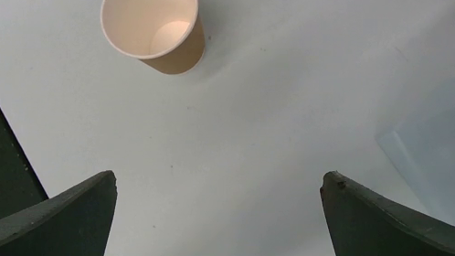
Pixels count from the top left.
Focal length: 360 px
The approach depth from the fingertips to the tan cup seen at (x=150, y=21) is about 26 centimeters.
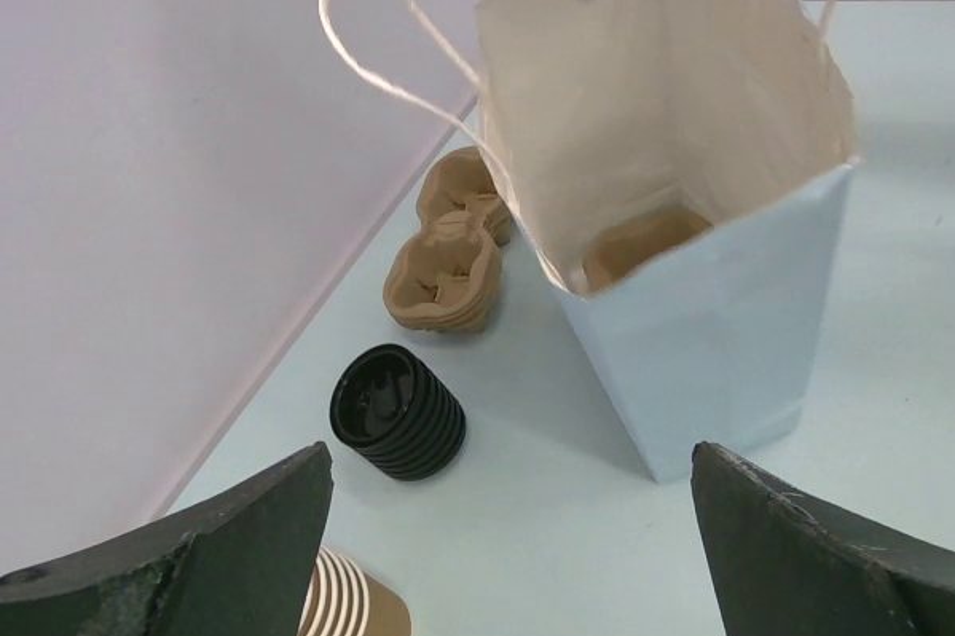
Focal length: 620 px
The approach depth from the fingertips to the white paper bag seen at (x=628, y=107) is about 33 centimeters.
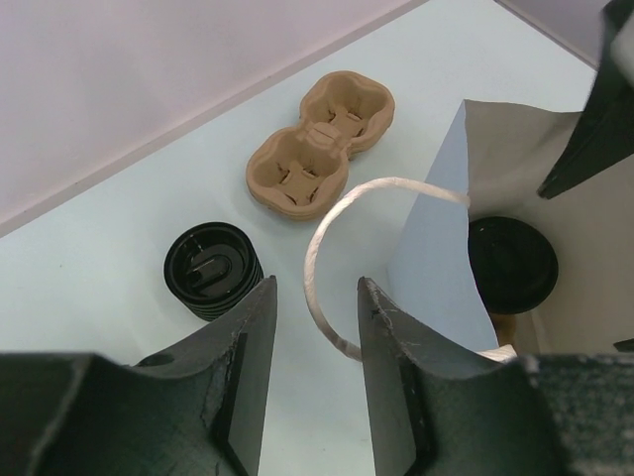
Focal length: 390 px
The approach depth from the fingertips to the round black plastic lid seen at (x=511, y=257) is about 11 centimeters.
